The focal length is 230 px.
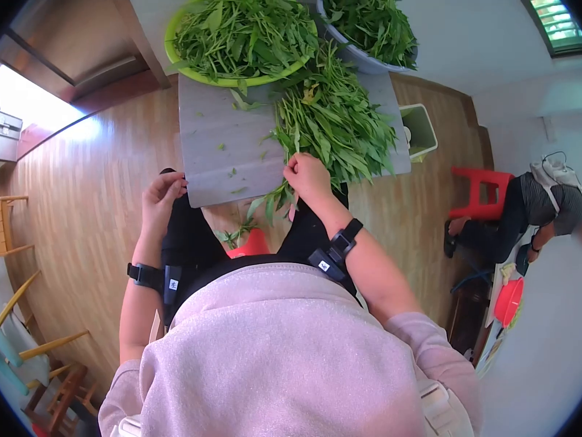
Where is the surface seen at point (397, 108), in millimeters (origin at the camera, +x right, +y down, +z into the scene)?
(299, -309, 526)

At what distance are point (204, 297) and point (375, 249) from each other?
25.9 centimetres

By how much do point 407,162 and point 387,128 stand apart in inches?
5.79

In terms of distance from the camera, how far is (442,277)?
134.5cm

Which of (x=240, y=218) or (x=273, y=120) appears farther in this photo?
(x=240, y=218)

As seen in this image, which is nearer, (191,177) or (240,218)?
(191,177)

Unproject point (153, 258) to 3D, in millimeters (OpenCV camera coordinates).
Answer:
(-224, 66, 310)

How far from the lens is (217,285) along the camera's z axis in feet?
0.905

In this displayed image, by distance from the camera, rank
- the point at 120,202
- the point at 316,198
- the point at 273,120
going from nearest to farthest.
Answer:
1. the point at 316,198
2. the point at 273,120
3. the point at 120,202

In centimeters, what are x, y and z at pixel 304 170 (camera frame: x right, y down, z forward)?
(2.3, -8.5, 39.3)

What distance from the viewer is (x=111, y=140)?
2.328 feet

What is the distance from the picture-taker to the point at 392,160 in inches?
20.93

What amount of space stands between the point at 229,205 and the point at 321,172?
1.853ft

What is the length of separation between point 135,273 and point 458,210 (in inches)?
66.93

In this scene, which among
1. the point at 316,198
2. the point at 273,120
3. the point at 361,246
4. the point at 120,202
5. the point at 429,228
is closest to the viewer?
the point at 361,246

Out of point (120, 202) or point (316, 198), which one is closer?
point (316, 198)

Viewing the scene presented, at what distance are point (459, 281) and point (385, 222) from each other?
105.6cm

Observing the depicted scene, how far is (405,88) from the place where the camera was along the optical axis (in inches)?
42.96

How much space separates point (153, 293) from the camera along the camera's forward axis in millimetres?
294

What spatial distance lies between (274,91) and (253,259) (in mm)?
381

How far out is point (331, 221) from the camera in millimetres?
366

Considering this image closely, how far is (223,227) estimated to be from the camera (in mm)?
892

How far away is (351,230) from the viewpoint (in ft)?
1.170
